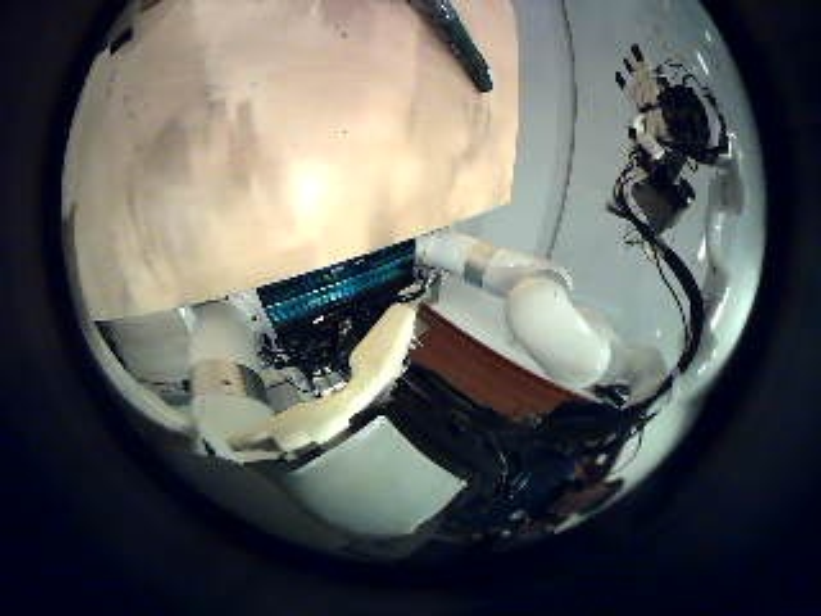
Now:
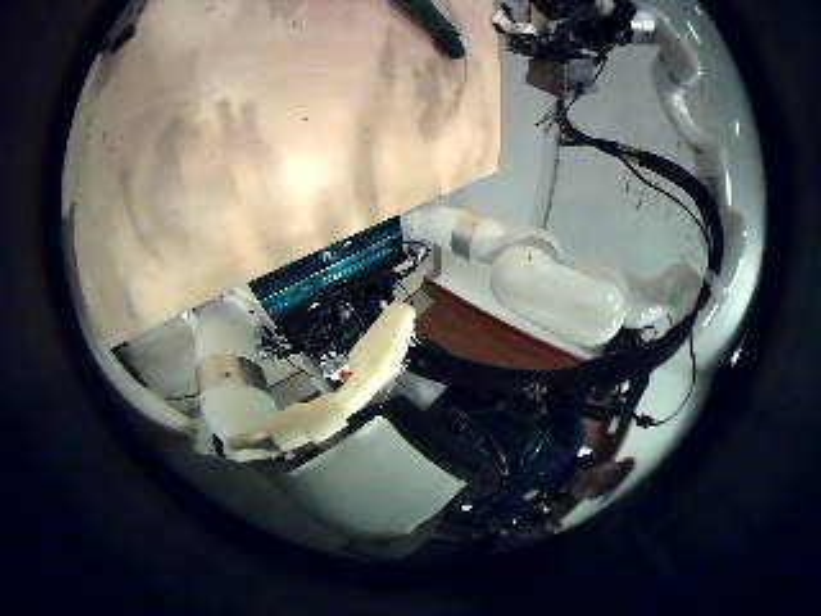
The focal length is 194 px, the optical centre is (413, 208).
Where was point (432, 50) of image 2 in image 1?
[463, 80]
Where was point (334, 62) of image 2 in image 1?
[370, 80]
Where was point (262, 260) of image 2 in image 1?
[272, 267]
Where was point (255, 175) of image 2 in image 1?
[277, 182]
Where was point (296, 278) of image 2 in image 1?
[304, 290]
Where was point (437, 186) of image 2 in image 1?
[451, 213]
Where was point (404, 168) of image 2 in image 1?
[423, 193]
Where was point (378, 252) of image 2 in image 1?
[388, 273]
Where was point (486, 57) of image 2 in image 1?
[509, 95]
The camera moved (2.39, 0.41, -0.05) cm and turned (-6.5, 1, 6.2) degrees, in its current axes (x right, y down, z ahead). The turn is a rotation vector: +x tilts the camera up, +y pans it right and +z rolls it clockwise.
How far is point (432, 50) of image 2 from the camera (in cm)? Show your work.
Same point in image 1: (463, 80)
Lens distortion: too large to triangulate
Estimated depth ~ 32.6 cm
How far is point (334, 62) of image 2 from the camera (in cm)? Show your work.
Same point in image 1: (370, 80)
Lens distortion: too large to triangulate
Estimated depth ~ 21.5 cm
